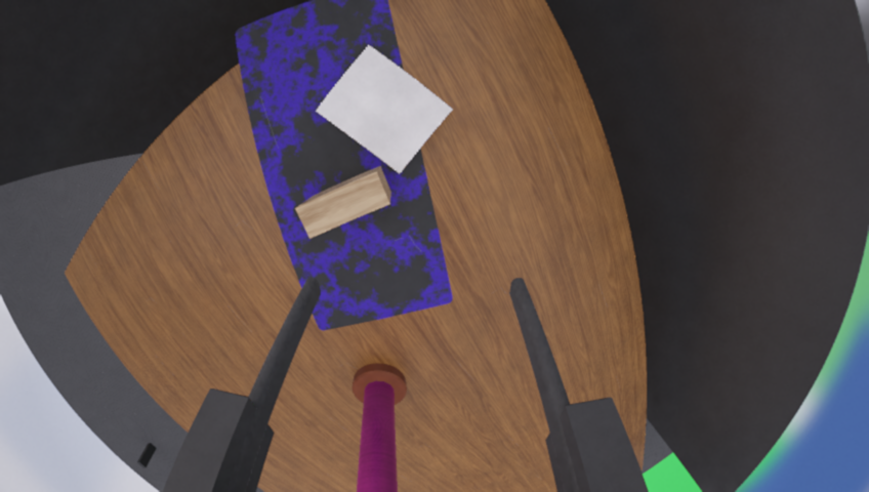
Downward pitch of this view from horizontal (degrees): 70°
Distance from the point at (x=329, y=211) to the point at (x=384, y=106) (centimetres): 13.4 cm
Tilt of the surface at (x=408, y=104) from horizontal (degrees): 0°
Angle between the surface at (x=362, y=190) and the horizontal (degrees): 0°
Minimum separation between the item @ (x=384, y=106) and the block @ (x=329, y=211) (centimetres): 0.9 cm
